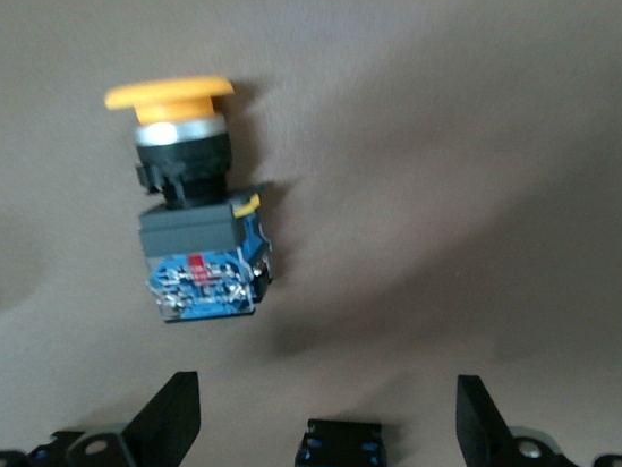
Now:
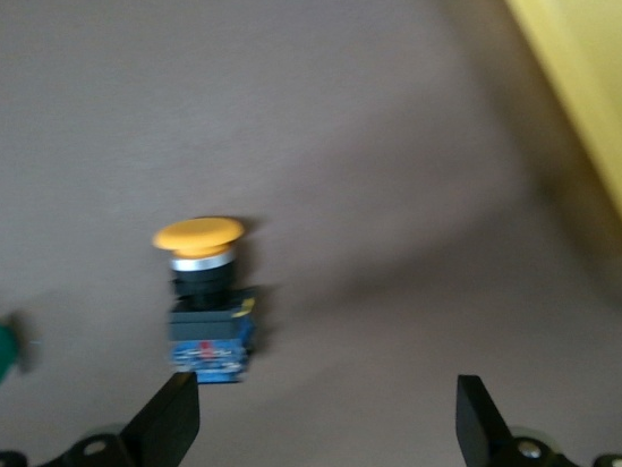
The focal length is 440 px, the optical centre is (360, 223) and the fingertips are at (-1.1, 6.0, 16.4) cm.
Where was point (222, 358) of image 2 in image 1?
[222, 280]
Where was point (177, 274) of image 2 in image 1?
[143, 153]
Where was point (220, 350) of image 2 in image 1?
[217, 268]
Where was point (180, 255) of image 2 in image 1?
[144, 120]
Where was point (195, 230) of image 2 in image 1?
[162, 84]
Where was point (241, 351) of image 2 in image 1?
[248, 270]
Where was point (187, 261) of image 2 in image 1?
[154, 128]
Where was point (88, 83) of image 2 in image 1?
out of view
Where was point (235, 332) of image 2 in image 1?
[236, 240]
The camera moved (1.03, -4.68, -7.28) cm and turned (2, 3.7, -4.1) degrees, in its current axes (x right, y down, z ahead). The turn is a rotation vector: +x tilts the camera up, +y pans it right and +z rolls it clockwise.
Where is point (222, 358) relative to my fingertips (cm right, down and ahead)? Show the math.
Match in image 1: (222, 280)
Lens distortion: small
With the camera's turn undone = (222, 280) rotated by (-2, -3.7, 4.1) degrees = (185, 286)
Parallax in y = 286 − 358 = -72 px
Pixels from centre = 286 − 223 = 63 px
Depth = (focal length × move down − pixels from centre × move ahead) ÷ parallax = (440 × (-4.68) − 63 × (-7.28)) ÷ (-72) = (-2059.2 − (-458.64)) ÷ (-72) = -1600.56 ÷ (-72) = 22.2 cm
Right of the camera = (x − centre x) × depth ÷ focal length = (222 − 360) × 22.2 ÷ 440 = -7.0 cm
Down from the camera = (y − centre y) × depth ÷ focal length = (358 − 223) × 22.2 ÷ 440 = 6.8 cm
Offset = (right, down, depth) − fingertips = (-7.0, 6.8, 22.2) − (-1.1, 6.0, 16.4) = (-5.9, 0.8, 5.8) cm
If I closed now, would that point be between the fingertips? no
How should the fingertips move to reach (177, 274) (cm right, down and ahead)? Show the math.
Match in image 1: (143, 153)
Lens distortion: small
With the camera's turn undone = (143, 153) rotated by (-2, -3.7, 4.1) degrees = (113, 150)
Parallax in y = 150 − 274 = -124 px
Pixels from centre = 150 − 223 = -73 px
Depth = (focal length × move down − pixels from centre × move ahead) ÷ parallax = (440 × (-4.68) − (-73) × (-7.28)) ÷ (-124) = (-2059.2 − 531.44) ÷ (-124) = -2590.64 ÷ (-124) = 20.9 cm
Right of the camera = (x − centre x) × depth ÷ focal length = (177 − 360) × 20.9 ÷ 440 = -8.7 cm
Down from the camera = (y − centre y) × depth ÷ focal length = (274 − 223) × 20.9 ÷ 440 = 2.4 cm
Offset = (right, down, depth) − fingertips = (-8.7, 2.4, 20.9) − (-1.1, 6.0, 16.4) = (-7.6, -3.6, 4.5) cm
If I closed now, would that point be between the fingertips? no
